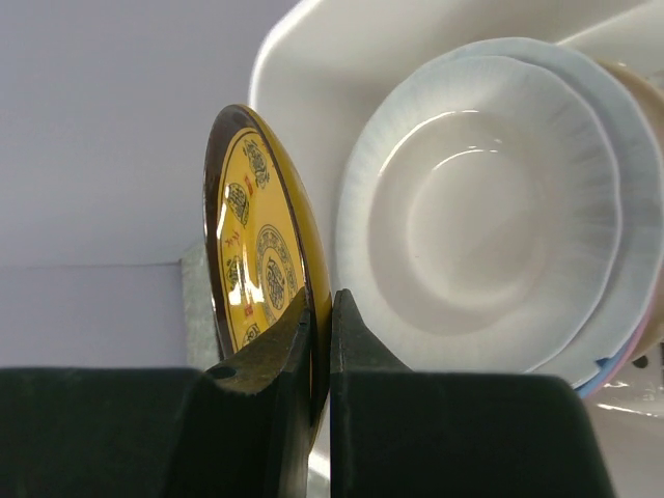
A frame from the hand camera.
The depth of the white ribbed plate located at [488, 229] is 23 centimetres.
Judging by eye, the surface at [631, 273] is 16 centimetres from the camera.
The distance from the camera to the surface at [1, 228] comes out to 62 centimetres.
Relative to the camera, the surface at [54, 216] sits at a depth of 61 centimetres.
